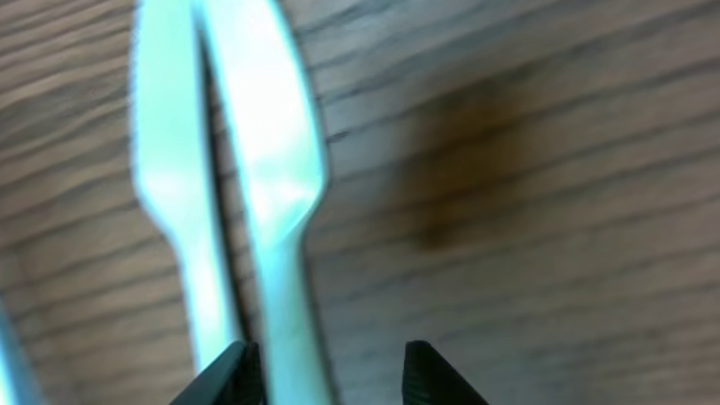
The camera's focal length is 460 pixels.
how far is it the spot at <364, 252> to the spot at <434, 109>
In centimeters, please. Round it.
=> 4 centimeters
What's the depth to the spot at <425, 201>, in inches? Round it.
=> 5 inches
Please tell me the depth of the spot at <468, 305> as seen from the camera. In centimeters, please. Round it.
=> 12 centimeters
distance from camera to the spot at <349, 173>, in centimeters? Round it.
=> 12 centimeters
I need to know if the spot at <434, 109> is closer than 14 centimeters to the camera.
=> yep
